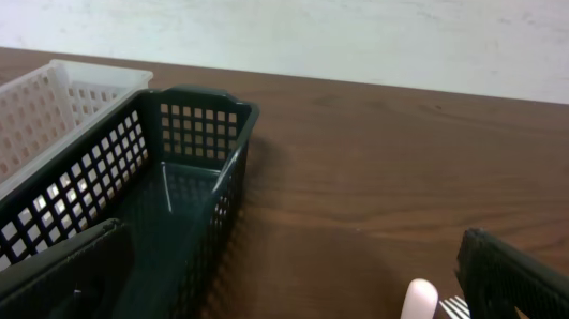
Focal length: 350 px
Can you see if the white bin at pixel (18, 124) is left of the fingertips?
Yes
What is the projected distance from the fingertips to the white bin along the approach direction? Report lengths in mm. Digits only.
250
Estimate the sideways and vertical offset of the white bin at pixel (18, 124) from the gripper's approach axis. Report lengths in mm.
left by 285, then down by 76
